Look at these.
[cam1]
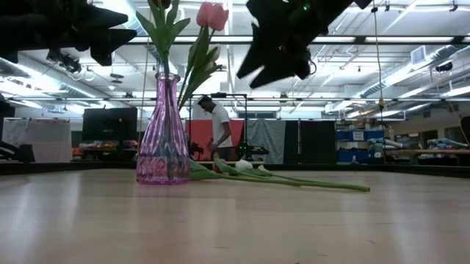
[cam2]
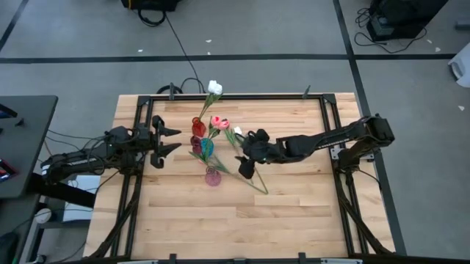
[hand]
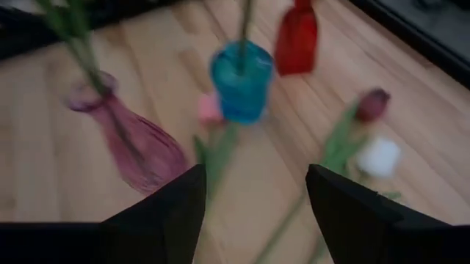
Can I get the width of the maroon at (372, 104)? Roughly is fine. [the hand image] Maybe 3 cm.
